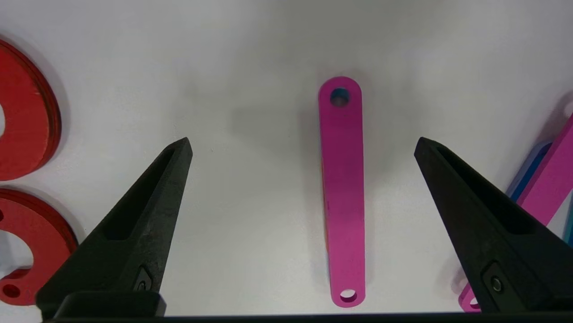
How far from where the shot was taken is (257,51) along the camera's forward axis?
0.443 feet

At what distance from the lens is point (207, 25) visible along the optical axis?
0.131 metres

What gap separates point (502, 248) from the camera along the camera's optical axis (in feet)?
0.238

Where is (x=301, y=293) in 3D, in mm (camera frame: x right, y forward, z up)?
(11, 177, -82)

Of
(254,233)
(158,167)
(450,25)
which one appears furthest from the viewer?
(254,233)

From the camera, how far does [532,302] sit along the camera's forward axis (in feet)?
0.211

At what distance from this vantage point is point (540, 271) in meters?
0.064

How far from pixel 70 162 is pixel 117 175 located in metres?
0.024

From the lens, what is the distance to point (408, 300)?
0.180 m

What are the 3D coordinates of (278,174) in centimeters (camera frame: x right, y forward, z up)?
(-0.3, 15.4, -0.8)

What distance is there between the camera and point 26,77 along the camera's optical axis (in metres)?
0.130

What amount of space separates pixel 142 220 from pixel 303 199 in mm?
94

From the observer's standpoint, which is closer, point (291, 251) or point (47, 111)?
point (47, 111)

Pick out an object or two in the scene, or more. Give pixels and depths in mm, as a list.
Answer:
- single pink bar [343,193]: 148 mm

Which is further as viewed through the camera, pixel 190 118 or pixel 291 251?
pixel 291 251

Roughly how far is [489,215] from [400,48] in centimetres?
8.8

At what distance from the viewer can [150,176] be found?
9.5 cm

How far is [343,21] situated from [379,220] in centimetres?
10.6
